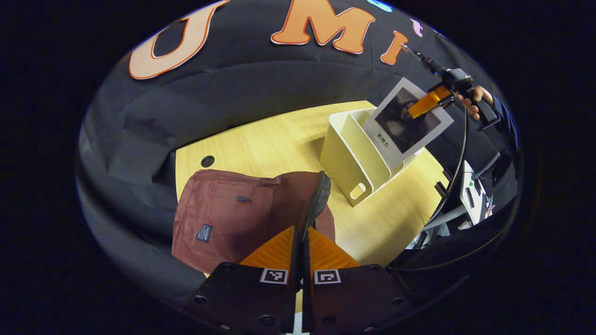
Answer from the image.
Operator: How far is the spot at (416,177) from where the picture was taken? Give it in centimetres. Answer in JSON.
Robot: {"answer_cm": 54.6}
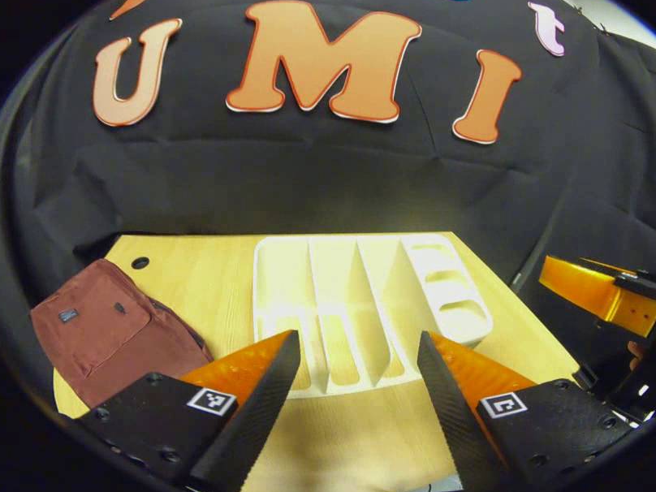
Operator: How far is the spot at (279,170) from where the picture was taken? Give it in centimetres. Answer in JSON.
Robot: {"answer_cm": 58.3}
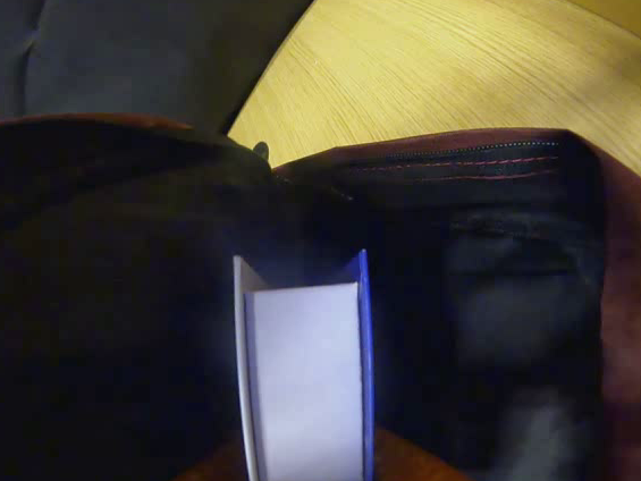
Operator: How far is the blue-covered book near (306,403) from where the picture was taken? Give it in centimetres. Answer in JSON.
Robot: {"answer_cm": 8.8}
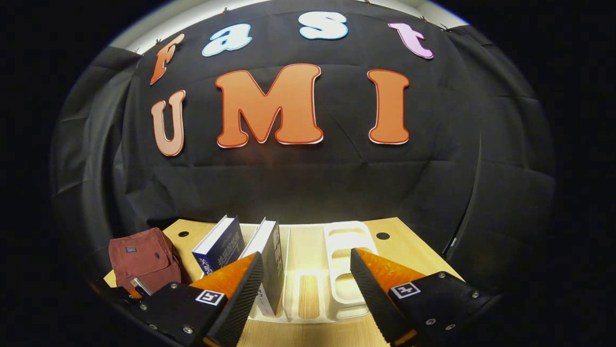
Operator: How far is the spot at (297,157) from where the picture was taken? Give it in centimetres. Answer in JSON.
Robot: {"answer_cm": 55.2}
